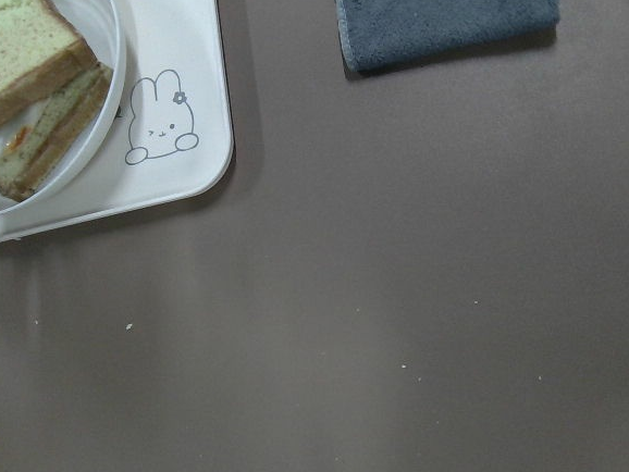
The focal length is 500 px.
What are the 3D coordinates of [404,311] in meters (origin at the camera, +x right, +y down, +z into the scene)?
(0.053, 0.045, 0.295)

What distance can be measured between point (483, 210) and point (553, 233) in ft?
0.127

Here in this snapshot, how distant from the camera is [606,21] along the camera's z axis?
0.914 feet

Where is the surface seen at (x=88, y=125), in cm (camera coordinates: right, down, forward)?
(-16.8, -8.2, 37.7)

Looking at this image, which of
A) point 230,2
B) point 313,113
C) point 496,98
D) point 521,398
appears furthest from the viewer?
point 230,2

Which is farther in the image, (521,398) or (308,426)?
(308,426)

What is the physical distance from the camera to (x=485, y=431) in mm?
273

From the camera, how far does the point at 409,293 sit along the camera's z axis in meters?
0.295

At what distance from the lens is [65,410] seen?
14.28 inches

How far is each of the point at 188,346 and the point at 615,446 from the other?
10.03 inches

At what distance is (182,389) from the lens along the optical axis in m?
0.335

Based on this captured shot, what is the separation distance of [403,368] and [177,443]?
159 millimetres

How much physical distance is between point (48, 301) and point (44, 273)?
2.2 cm

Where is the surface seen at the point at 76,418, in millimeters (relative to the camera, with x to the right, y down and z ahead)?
(-170, 131, 359)

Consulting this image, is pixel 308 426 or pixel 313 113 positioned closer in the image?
pixel 308 426

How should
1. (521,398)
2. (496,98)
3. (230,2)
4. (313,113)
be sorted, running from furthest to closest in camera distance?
(230,2) → (313,113) → (496,98) → (521,398)

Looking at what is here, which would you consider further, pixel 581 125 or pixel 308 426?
pixel 308 426

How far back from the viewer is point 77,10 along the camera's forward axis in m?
0.401

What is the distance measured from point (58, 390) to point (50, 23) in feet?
0.853

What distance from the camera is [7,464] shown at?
37.4 cm

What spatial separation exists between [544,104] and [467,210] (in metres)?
0.072

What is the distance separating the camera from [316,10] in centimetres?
33.6

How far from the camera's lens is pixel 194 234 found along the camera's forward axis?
0.345 m
